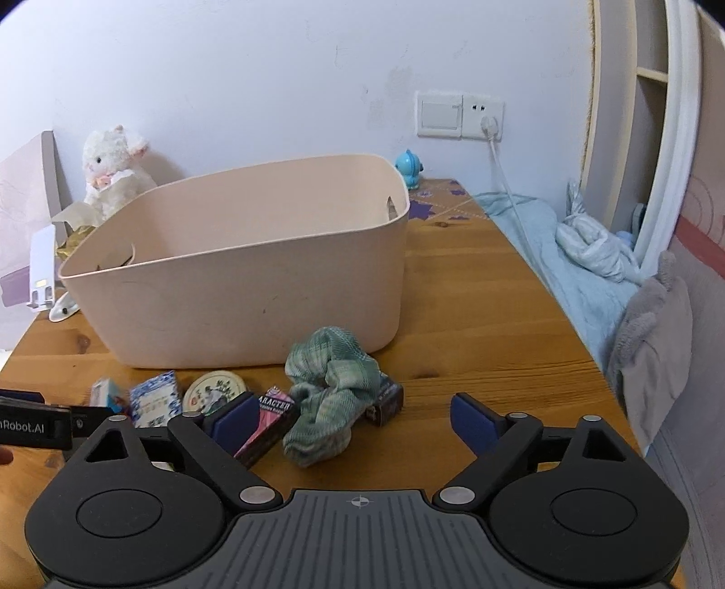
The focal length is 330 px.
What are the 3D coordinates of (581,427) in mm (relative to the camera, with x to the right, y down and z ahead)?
(63, 30, 78)

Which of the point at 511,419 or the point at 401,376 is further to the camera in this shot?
the point at 401,376

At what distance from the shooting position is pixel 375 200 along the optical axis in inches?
13.73

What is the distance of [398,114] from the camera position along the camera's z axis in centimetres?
53.6

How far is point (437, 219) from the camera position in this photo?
18.43 inches

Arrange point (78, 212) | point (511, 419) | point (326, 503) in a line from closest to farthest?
point (326, 503), point (511, 419), point (78, 212)

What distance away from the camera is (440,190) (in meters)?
0.560

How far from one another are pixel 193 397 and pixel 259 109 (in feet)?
1.725

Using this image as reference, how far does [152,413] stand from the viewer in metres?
0.212

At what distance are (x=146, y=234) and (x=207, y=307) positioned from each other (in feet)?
0.738

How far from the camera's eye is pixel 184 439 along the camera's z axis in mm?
75

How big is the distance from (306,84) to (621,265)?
0.632 metres

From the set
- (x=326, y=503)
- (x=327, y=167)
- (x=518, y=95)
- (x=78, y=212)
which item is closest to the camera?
(x=326, y=503)

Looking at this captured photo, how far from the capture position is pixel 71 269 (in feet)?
0.719

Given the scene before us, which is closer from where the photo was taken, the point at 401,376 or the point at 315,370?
the point at 315,370

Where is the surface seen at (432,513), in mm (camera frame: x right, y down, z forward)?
(13, 35, 53)

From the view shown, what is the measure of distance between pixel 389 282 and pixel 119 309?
0.663 feet

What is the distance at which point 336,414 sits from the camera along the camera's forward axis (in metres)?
0.181

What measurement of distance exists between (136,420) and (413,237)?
373 millimetres

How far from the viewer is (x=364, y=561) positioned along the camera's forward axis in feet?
0.137

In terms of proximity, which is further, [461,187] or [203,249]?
[461,187]

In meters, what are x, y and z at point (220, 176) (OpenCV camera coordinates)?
(-0.157, -0.164, 0.341)

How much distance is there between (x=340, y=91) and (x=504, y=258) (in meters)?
0.407
